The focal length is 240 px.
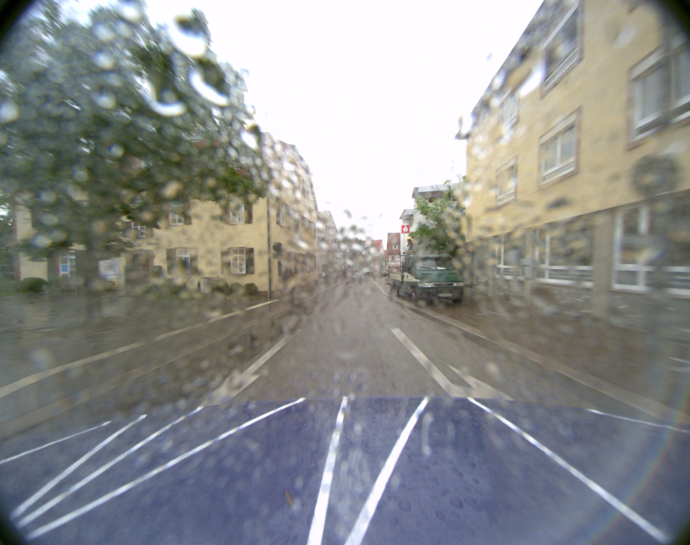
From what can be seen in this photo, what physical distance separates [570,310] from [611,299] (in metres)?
1.39

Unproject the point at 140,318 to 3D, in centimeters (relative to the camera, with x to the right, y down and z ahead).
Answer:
(-726, 153, 855)

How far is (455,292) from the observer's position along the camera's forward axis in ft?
30.8

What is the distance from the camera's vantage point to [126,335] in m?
6.52

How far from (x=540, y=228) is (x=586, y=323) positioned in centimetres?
376

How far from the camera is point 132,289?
14910 millimetres

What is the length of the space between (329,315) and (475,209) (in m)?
11.3

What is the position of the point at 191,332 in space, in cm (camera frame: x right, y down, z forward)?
(-445, 164, 698)

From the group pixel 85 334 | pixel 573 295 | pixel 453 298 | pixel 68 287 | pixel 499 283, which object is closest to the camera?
pixel 85 334

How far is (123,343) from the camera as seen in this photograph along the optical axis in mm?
5919

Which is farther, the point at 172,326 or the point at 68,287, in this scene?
the point at 68,287

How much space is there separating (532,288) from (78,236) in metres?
13.5

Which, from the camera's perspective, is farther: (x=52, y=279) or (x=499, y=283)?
(x=52, y=279)

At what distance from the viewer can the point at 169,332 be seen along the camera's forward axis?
6933 mm

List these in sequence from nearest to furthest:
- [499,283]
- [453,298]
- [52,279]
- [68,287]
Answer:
[453,298]
[499,283]
[68,287]
[52,279]

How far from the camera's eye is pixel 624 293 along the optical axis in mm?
6077

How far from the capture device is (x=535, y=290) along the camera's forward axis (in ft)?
30.7

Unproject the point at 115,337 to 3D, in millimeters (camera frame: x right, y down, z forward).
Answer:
(-6113, 1647, 6420)

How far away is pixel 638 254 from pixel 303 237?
1938 cm

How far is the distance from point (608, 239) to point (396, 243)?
49.8m

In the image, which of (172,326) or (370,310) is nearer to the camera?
(172,326)

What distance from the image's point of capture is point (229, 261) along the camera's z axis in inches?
554

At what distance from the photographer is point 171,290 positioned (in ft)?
43.8
